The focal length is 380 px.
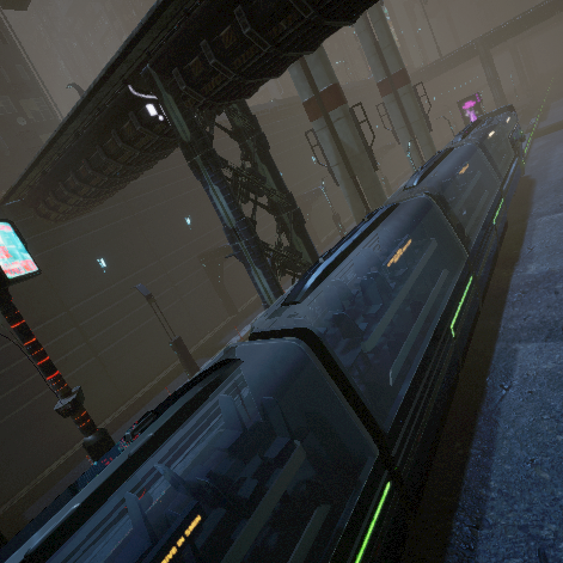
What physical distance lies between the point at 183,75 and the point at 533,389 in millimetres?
13173

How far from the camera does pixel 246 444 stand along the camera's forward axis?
757 centimetres

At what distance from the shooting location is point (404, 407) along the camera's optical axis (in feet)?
27.6

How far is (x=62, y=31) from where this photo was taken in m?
71.1

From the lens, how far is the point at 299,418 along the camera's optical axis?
8.12 m

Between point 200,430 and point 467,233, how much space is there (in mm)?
12834

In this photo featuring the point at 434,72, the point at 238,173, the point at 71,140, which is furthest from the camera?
the point at 434,72

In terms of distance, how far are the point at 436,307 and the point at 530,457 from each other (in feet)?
14.2

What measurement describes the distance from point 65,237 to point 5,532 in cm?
1288

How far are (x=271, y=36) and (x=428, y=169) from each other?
356 inches

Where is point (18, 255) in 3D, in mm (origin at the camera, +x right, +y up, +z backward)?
(-5972, 645, -8910)

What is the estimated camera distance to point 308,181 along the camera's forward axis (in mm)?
37035

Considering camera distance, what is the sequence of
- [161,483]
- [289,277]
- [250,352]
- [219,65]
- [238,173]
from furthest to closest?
[289,277]
[161,483]
[238,173]
[219,65]
[250,352]

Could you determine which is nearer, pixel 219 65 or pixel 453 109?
pixel 219 65

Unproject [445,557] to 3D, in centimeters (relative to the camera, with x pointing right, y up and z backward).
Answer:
(345, -572, -841)

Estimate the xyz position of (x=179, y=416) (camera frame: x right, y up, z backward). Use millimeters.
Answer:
(-1472, -1943, -5847)

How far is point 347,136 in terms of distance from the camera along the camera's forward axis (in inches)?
739

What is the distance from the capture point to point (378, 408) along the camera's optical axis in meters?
9.42

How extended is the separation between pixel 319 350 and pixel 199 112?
30.6ft

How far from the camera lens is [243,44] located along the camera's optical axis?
8888 millimetres

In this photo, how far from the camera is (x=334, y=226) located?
39.2 m

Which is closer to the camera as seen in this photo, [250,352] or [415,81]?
[250,352]

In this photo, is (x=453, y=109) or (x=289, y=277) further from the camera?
(x=453, y=109)
